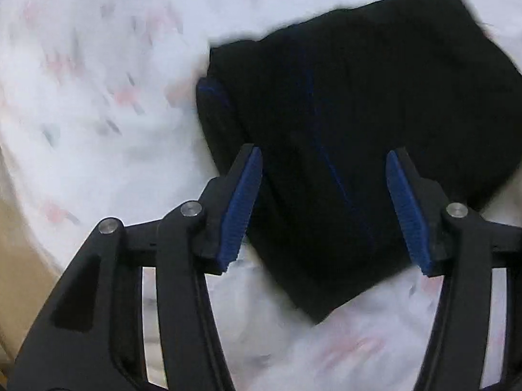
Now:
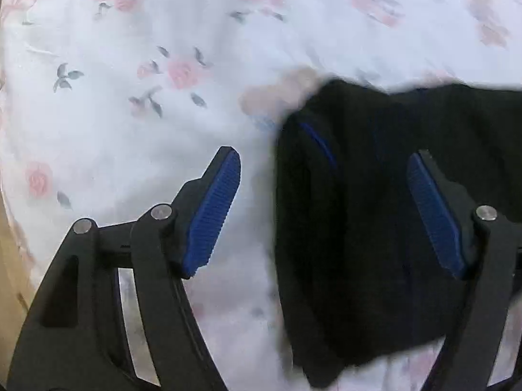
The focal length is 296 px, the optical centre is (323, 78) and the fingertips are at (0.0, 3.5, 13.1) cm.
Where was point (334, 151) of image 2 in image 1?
[229, 100]
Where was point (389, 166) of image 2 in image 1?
[298, 103]
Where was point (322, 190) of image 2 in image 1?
[229, 131]
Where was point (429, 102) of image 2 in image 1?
[306, 33]
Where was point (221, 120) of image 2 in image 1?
[159, 119]
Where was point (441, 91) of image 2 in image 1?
[315, 21]
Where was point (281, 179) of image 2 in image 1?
[208, 139]
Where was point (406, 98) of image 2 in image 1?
[278, 37]
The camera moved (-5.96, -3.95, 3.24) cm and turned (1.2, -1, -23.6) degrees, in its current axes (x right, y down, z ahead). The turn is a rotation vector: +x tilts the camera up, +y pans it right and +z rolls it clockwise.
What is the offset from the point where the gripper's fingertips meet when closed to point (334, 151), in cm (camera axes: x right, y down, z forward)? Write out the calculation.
In image 1: (229, 100)
Lens distortion: small
With the camera's turn undone = (229, 100) rotated by (-1.2, 1, 23.6) degrees = (232, 68)
Shift in x = 232 - 334 = -102 px
Pixels from centre = 232 - 323 = -91 px
Depth = (focal length · move right - pixels from centre · move ahead) / shift = (296 · (-5.96) - (-91) · 3.24) / (-102) = (-1764.16 - (-294.84)) / (-102) = -1469.32 / (-102) = 14.4 cm
Right of the camera = (x - centre x) · depth / focal length = (334 - 323) · 14.4 / 296 = 0.5 cm
Down from the camera = (y - centre y) · depth / focal length = (151 - 78) · 14.4 / 296 = 3.6 cm
From the fingertips = (right, down, depth) - fingertips = (0.5, 3.6, 14.4) - (0.0, 3.5, 13.1) = (0.5, 0.1, 1.3) cm
Is that point where the fingertips would close? maybe
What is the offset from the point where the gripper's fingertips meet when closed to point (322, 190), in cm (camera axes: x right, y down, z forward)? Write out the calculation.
In image 1: (229, 131)
Lens distortion: small
With the camera's turn undone = (229, 131) rotated by (-1.2, 1, 23.6) degrees = (220, 96)
Shift in x = 220 - 322 = -102 px
Pixels from centre = 220 - 323 = -103 px
Depth = (focal length · move right - pixels from centre · move ahead) / shift = (296 · (-5.96) - (-103) · 3.24) / (-102) = (-1764.16 - (-333.72)) / (-102) = -1430.44 / (-102) = 14.0 cm
Right of the camera ≈ 0.0 cm
Down from the camera ≈ 5.5 cm
From the fingertips = (right, down, depth) - fingertips = (0.0, 5.5, 14.0) - (0.0, 3.5, 13.1) = (0.0, 2.0, 0.9) cm
Is that point where the fingertips would close? no
